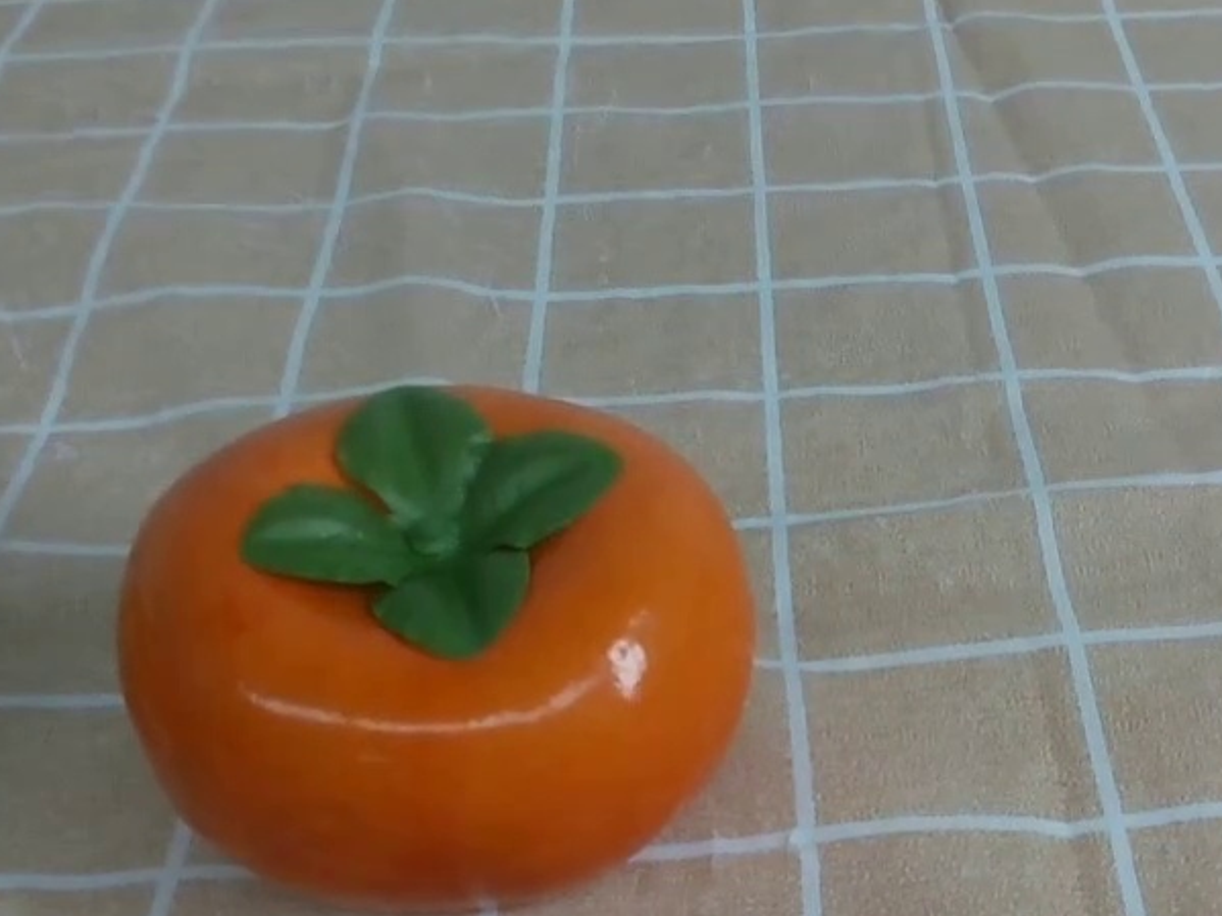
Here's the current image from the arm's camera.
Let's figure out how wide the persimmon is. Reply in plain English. Side to side, the width of the persimmon is about 8.7 centimetres.
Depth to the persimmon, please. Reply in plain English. The depth of the persimmon is 24.3 centimetres.
